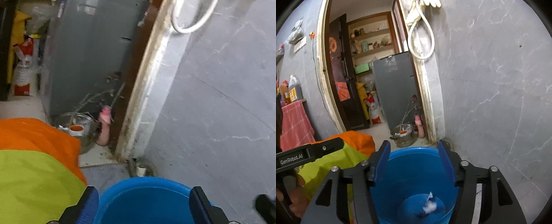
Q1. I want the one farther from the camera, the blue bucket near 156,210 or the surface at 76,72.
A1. the surface at 76,72

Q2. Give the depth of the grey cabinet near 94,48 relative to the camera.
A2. 94.9 cm

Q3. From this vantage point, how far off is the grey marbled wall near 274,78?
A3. 42.4 cm

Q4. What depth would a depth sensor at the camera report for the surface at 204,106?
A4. 65.5 cm

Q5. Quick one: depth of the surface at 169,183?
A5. 33.8 cm

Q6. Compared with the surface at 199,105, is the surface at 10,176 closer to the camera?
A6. yes

